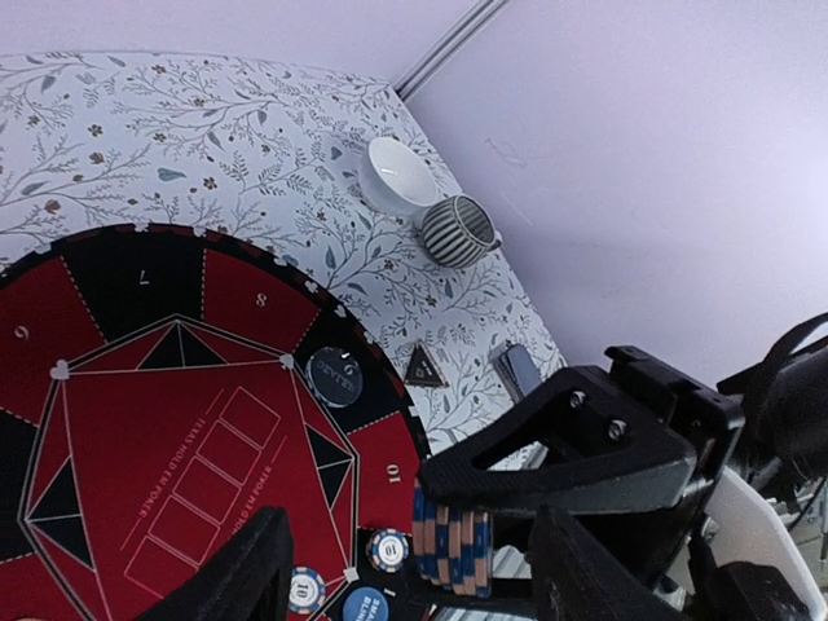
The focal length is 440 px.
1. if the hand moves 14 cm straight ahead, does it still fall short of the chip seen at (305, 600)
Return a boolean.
false
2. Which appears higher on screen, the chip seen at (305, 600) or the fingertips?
the fingertips
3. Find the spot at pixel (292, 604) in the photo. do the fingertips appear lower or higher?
higher
